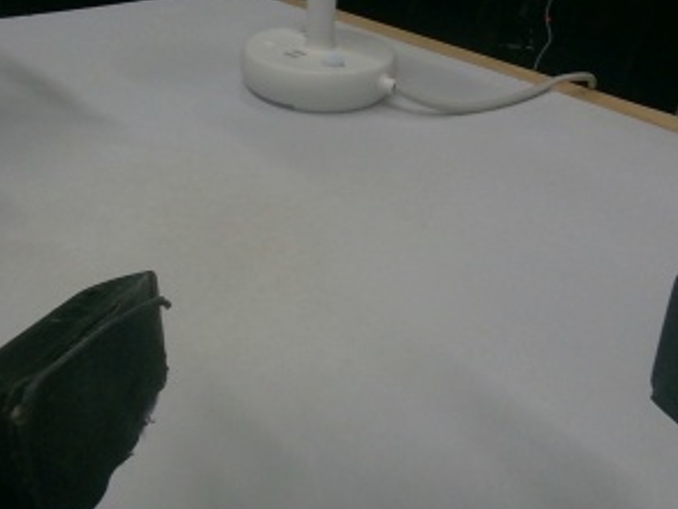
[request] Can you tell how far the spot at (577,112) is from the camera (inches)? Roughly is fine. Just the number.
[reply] 15
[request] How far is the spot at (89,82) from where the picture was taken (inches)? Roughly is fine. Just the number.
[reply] 15
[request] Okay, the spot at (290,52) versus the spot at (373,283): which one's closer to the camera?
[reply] spot at (373,283)
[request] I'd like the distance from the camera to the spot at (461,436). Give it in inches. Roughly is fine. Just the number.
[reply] 6
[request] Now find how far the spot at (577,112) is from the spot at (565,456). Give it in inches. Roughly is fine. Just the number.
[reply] 12
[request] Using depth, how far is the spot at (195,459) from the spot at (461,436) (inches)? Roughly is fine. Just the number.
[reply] 3
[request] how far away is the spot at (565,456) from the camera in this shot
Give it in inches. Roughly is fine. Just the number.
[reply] 6
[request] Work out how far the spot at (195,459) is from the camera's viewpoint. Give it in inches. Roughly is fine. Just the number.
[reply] 6
